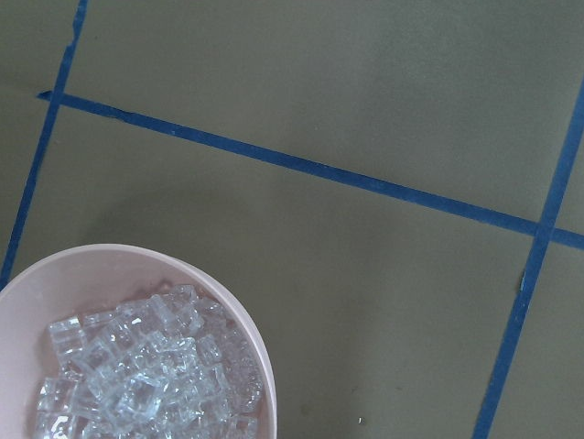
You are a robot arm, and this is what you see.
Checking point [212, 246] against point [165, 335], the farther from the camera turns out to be point [212, 246].
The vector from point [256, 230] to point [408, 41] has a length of 18 cm.
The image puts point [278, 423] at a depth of 33 cm.
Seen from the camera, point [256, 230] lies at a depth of 33 cm.
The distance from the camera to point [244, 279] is 33 cm.
